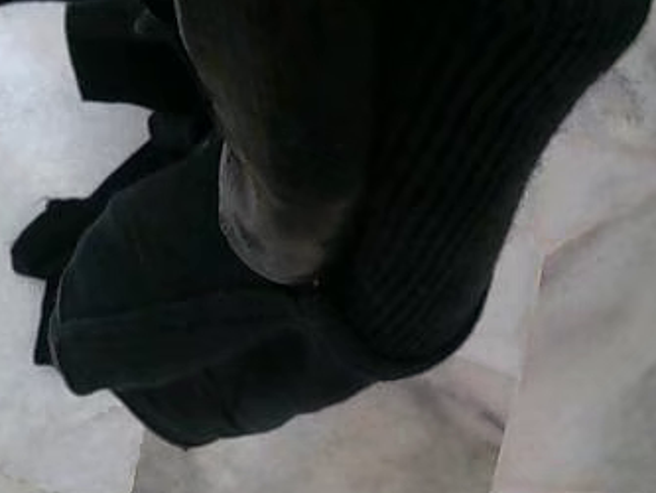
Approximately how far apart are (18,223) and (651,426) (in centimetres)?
57.2

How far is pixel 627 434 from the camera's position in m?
0.71

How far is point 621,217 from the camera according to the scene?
0.71 m

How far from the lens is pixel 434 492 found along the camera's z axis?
0.68 metres

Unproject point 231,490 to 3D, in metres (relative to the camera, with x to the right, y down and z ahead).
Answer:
(-0.079, 0.198, 0.638)

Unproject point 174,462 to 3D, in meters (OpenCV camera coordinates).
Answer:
(-0.123, 0.172, 0.627)

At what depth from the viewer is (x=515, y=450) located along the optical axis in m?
0.69

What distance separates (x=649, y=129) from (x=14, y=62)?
0.53 metres

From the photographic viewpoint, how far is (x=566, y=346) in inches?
27.46

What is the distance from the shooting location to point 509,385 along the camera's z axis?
68.7cm

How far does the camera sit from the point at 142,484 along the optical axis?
0.62m

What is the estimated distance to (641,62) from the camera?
0.71 meters

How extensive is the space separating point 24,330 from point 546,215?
1.433ft

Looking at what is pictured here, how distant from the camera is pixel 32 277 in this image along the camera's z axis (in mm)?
603

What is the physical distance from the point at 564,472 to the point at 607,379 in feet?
0.30

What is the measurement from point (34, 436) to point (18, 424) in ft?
0.05

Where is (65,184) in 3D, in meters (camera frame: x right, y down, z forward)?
(-0.197, -0.046, 0.608)
